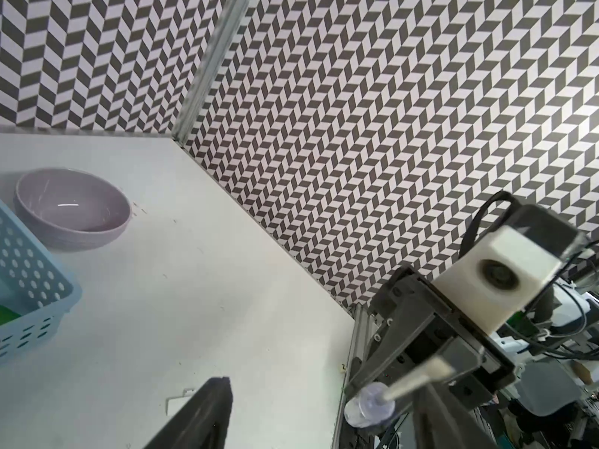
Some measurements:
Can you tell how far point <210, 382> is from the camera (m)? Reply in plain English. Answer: Measured from the camera, point <210, 382> is 0.08 metres away.
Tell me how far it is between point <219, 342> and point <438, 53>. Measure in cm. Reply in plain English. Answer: The real-world distance between point <219, 342> and point <438, 53> is approximately 68 centimetres.
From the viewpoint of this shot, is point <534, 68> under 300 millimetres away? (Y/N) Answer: N
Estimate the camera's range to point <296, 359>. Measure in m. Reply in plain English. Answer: In this image, the depth of point <296, 359> is roughly 0.47 metres.
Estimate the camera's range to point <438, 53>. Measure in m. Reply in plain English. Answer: Looking through the camera, point <438, 53> is about 0.55 metres away.
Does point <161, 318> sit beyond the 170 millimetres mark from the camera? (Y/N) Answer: Y
